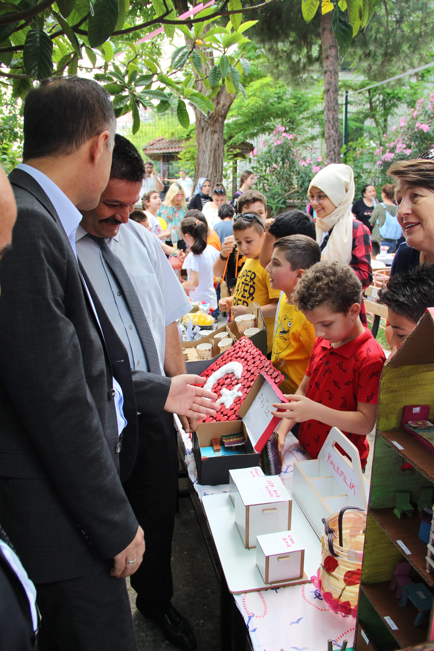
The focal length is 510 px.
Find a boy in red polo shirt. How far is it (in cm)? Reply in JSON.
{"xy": [334, 364], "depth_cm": 159.9}
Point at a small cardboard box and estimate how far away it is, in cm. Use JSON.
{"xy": [248, 424], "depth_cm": 159.5}
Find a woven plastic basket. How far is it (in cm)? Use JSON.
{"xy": [341, 560], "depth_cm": 112.1}
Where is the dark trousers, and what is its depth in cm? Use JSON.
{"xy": [154, 507], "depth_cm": 163.1}
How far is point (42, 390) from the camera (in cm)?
94.4
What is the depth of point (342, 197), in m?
2.576
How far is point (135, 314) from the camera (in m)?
1.578
